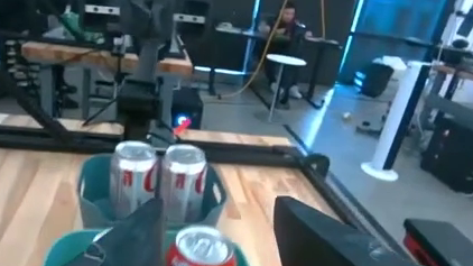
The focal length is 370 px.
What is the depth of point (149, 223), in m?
0.09
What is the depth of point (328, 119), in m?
4.19
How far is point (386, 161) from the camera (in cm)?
293.8
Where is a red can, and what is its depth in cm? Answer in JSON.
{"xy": [200, 254], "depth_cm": 33.1}
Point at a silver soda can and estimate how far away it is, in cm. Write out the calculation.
Pixel: (135, 158)
Endpoints: (110, 180), (156, 180)
Span in pixels = 156 - 110 = 46 px
Actual span ≈ 6.2 cm
Depth = focal length * actual span / span in pixels = 370 * 6.2 / 46 = 49.9 cm
